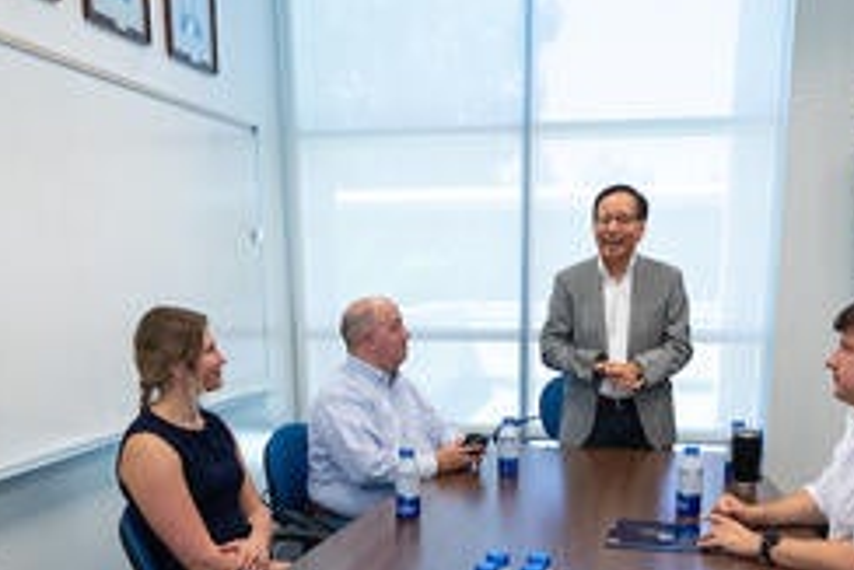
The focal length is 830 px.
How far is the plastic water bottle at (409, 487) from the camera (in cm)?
218.2
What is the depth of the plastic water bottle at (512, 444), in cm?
271.1
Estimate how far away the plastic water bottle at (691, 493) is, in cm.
215.8
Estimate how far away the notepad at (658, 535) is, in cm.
200.9
